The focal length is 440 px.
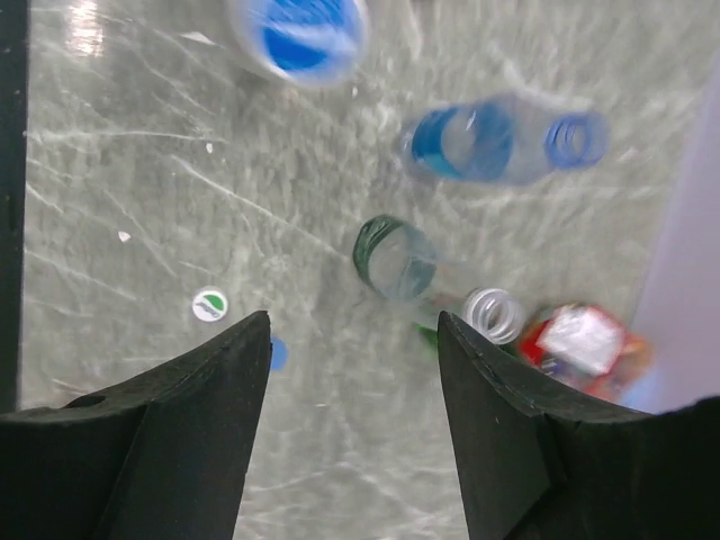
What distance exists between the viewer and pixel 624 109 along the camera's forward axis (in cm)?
52.1

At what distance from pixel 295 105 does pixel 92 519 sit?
38.5 cm

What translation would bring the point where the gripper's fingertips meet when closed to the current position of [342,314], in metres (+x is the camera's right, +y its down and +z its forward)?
(-0.022, 0.031, 0.320)

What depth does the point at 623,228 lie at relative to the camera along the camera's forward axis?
0.569m

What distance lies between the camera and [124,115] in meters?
0.357

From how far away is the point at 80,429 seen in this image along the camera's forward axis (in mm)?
53

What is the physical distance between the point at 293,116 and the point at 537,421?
38.5 centimetres

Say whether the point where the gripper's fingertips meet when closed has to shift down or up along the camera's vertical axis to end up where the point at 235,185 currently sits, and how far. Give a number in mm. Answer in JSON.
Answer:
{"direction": "up", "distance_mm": 93}

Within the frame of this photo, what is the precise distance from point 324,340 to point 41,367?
256mm

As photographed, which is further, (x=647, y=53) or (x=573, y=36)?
(x=647, y=53)

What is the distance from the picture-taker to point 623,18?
0.487m

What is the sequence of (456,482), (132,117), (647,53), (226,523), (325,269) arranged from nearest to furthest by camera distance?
(226,523) < (132,117) < (325,269) < (647,53) < (456,482)

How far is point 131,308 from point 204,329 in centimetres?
6.6

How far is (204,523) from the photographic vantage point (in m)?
0.090

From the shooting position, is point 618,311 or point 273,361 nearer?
point 273,361

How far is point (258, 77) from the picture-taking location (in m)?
0.383

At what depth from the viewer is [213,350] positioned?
106 millimetres

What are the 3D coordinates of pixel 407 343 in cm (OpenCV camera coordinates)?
(4.5, 8.7, 50.6)

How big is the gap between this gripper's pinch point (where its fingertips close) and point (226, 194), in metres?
0.291

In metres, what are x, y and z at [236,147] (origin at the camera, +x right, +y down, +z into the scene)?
(-0.117, -0.106, 0.392)

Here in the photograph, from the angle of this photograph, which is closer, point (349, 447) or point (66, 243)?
point (66, 243)

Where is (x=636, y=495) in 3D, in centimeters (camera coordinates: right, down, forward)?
(2.6, 2.2, 4.3)

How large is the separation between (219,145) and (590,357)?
46.4cm

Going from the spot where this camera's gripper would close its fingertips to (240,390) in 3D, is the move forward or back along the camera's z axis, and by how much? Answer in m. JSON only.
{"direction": "back", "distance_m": 0.036}

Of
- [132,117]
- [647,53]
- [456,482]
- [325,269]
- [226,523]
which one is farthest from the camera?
[456,482]

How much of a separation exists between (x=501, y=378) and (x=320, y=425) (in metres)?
0.444

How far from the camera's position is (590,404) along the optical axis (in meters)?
0.073
